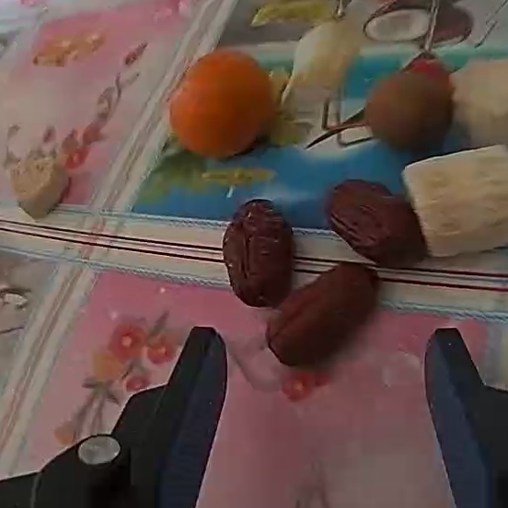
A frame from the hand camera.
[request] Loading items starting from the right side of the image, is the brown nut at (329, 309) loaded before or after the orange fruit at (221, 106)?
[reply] before
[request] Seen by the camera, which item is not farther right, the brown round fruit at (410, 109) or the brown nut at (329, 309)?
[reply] the brown nut
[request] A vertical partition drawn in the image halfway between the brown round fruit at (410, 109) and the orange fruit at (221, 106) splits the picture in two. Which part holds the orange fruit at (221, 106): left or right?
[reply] left
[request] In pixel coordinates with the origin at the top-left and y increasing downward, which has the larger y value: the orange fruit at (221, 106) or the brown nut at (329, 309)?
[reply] the brown nut
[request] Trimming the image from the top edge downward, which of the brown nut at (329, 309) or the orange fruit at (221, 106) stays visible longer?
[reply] the brown nut
